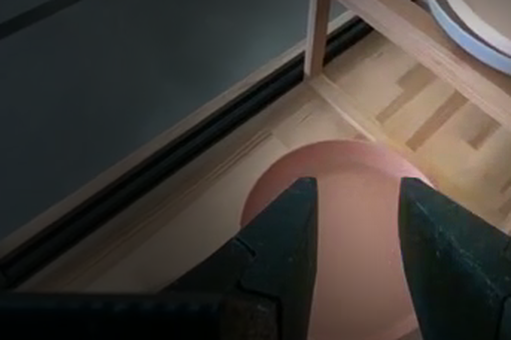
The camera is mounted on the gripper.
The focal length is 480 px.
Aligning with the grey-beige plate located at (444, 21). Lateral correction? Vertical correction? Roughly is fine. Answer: 0.07 metres to the right, 0.00 metres up
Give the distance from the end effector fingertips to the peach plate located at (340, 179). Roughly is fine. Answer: ~0.36 metres
